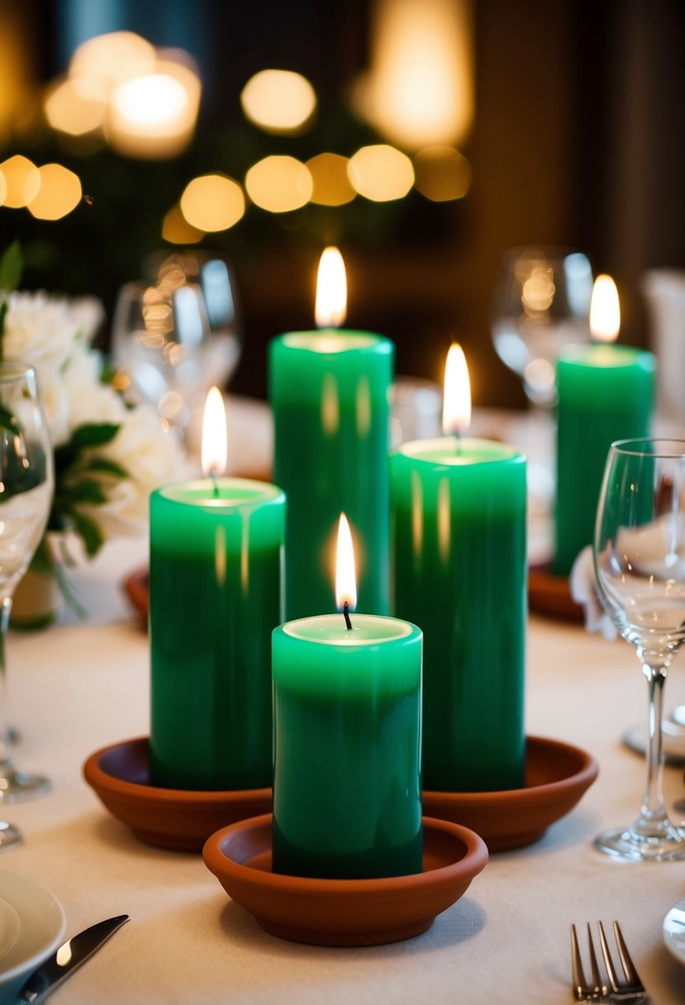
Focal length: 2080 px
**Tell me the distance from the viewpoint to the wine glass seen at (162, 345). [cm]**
148.0 cm

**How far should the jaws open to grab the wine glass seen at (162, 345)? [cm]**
6.9 cm

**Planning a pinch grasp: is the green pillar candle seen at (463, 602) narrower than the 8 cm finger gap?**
yes

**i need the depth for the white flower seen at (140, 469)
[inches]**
46.2 in

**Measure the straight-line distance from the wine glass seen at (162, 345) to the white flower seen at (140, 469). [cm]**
32.1 cm

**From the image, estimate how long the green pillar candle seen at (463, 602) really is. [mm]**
156 mm

